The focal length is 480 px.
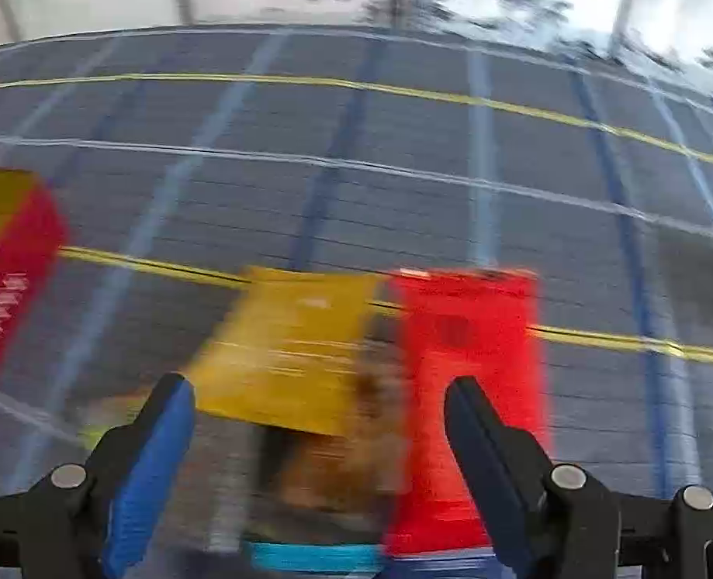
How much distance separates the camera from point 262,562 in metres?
0.155

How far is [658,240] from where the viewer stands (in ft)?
0.922

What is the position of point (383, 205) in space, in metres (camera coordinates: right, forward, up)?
(0.017, 0.290, 0.051)

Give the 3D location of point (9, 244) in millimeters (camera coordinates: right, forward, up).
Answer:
(-193, 215, 22)

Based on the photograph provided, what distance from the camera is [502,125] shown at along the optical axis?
0.348 m

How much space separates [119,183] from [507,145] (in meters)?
0.286

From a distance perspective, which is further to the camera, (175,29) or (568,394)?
(175,29)

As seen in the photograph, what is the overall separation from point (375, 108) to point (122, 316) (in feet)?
0.801

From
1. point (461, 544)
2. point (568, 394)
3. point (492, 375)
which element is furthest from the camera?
point (568, 394)

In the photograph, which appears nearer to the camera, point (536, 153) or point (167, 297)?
point (167, 297)

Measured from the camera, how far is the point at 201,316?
0.241 meters

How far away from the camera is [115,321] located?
0.236m

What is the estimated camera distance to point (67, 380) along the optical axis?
0.212 m

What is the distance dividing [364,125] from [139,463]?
312mm

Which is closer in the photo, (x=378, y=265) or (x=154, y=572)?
(x=154, y=572)

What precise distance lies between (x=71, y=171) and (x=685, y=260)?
17.80 inches

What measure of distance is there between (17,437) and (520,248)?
0.981ft

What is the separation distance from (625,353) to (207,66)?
417 mm

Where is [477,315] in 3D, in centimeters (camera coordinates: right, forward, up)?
(4.7, 18.1, -1.1)

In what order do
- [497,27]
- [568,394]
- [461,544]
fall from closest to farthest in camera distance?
1. [461,544]
2. [568,394]
3. [497,27]

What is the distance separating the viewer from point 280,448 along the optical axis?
18.5cm

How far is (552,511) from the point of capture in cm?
7.0

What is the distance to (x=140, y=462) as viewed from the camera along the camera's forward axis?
2.98 inches
